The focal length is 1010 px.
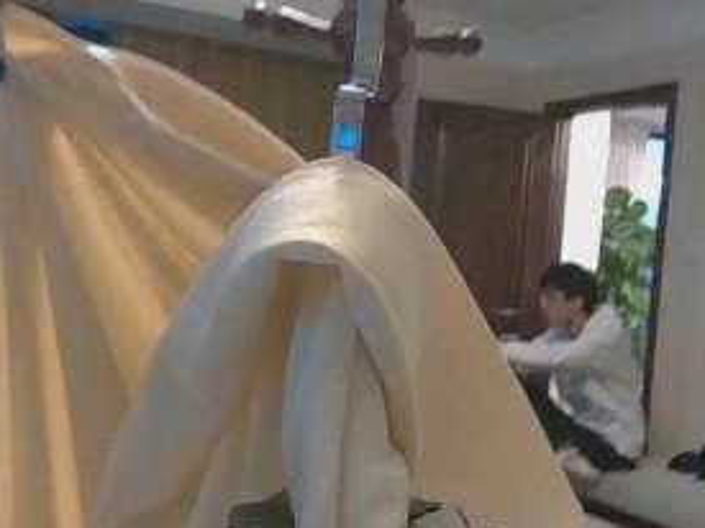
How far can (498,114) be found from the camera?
537.5 centimetres

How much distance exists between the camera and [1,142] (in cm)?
30.2

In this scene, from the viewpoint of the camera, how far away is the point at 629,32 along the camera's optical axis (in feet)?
16.489

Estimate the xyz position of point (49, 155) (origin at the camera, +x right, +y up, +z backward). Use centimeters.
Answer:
(-9.3, 3.3, -30.2)

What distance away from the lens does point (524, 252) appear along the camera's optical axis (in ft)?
17.907

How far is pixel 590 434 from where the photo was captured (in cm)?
396.6

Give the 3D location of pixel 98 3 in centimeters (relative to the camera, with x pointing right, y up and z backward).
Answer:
(-115.4, 117.8, -450.7)

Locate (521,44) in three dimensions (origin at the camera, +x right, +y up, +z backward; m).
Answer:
(0.897, 1.173, -5.472)

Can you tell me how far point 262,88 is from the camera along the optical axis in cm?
546.1

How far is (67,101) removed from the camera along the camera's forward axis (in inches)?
11.94

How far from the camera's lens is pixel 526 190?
17.885 ft

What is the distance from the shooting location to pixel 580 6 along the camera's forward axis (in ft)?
16.330
